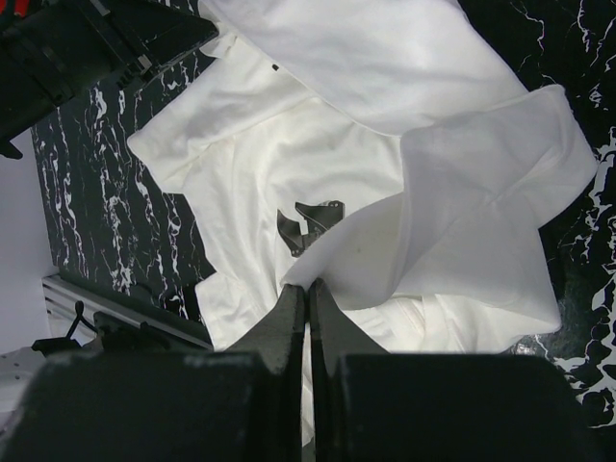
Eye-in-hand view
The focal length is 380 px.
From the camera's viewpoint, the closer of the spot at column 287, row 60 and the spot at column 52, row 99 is the spot at column 52, row 99.
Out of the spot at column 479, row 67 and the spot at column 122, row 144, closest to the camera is the spot at column 479, row 67.
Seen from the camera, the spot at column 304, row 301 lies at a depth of 11.7 cm.
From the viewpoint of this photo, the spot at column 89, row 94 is 53.9 cm away.
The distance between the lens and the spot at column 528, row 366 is 3.4 cm.
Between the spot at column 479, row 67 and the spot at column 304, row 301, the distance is 23.4 cm.
